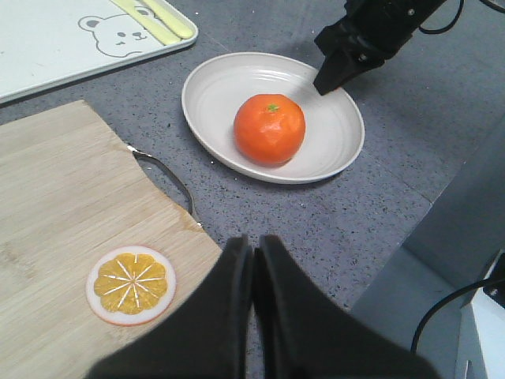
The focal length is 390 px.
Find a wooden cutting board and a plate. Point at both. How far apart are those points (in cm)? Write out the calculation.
Wooden cutting board: at (77, 197), depth ≈ 30.6 cm
Plate: at (225, 80), depth ≈ 45.2 cm
Offset in the image plane ≈ 16.5 cm
Depth offset = 45.2 - 30.6 = 14.6 cm
Total distance = sqrt(offset in the image plane^2 + depth offset^2) = sqrt(16.5^2 + 14.6^2) = 22.0 cm
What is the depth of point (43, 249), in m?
0.274
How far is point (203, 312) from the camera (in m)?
0.076
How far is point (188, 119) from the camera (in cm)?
37.6
